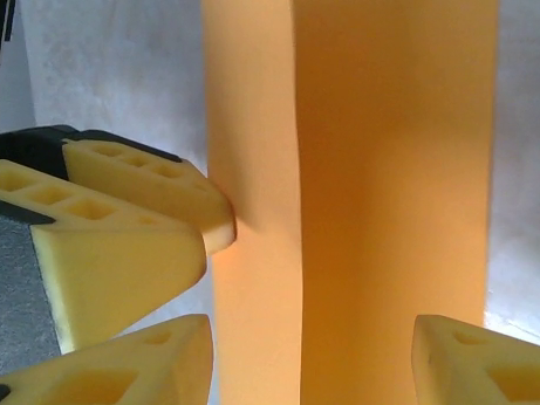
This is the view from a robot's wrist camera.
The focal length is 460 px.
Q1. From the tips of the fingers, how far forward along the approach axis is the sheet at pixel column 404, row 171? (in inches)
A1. 2.0 inches more.

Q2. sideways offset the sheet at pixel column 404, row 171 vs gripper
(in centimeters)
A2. 2.7 centimeters to the right, roughly.

